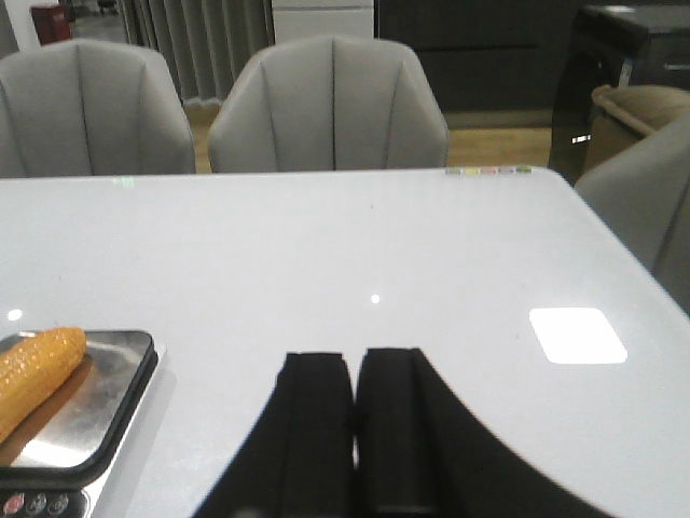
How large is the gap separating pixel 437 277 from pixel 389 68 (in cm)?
61.7

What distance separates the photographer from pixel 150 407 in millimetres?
438

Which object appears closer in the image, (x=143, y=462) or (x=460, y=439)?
(x=460, y=439)

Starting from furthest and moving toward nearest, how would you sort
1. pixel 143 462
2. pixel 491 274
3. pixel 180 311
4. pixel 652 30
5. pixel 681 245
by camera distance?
pixel 652 30 → pixel 681 245 → pixel 491 274 → pixel 180 311 → pixel 143 462

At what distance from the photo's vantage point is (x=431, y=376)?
0.11 m

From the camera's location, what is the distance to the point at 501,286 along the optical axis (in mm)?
569

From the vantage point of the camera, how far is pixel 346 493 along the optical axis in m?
0.07

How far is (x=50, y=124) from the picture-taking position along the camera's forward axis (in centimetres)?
111.2

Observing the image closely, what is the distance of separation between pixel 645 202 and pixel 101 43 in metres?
1.06

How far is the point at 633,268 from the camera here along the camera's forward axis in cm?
58.9

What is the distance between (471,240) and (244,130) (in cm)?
58.8

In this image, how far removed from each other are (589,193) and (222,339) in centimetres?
54.1

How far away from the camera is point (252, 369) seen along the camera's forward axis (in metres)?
0.47

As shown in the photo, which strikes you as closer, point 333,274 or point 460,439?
point 460,439

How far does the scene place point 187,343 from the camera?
0.51 m

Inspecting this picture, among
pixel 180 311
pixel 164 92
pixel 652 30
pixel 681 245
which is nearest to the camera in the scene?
pixel 180 311

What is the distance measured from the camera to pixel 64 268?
24.97 inches

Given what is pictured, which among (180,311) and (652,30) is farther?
(652,30)

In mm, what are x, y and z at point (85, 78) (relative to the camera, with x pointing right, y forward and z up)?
(-531, 1109, 348)

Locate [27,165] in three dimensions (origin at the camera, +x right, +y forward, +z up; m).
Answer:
(-0.654, 1.114, 0.168)

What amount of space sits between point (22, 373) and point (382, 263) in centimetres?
36.9

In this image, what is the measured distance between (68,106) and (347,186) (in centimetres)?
68.5

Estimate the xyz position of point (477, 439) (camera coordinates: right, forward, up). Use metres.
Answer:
(0.021, 0.083, -0.030)
